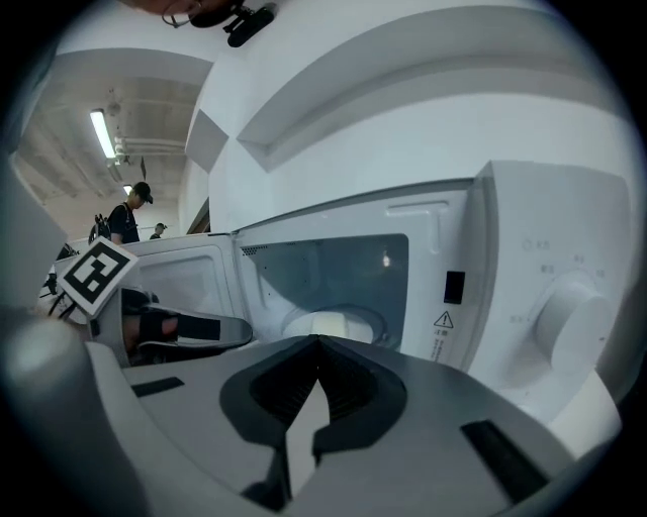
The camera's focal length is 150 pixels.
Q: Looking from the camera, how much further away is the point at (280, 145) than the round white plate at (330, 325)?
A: About 0.343 metres
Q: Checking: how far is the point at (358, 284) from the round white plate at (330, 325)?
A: About 0.187 metres
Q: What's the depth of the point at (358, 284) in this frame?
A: About 0.390 metres
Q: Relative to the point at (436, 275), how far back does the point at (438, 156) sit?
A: About 0.176 metres
